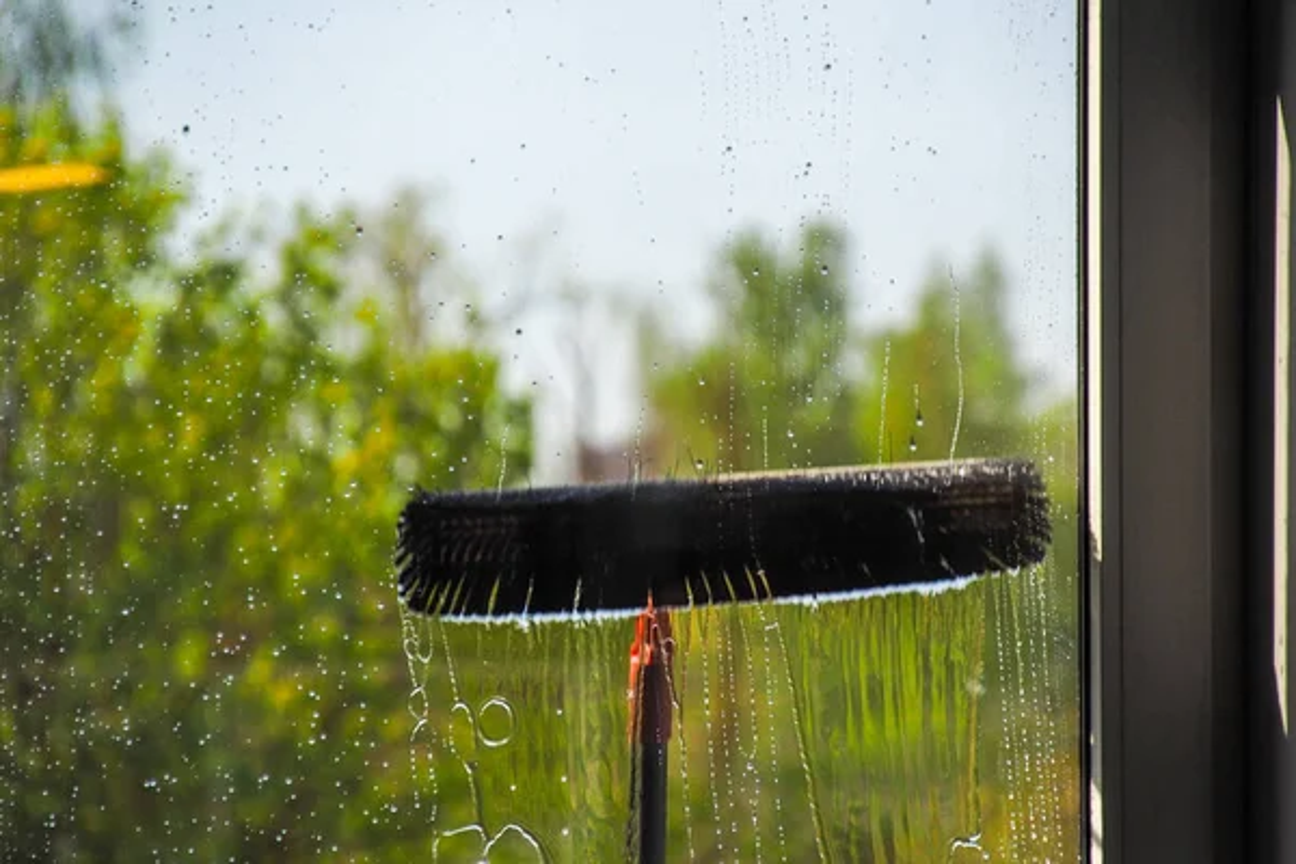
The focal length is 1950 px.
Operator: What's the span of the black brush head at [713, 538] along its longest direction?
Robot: 35.7 cm
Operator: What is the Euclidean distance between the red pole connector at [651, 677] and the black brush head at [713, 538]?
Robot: 9.4 cm
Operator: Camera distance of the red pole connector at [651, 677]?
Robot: 111.8 cm
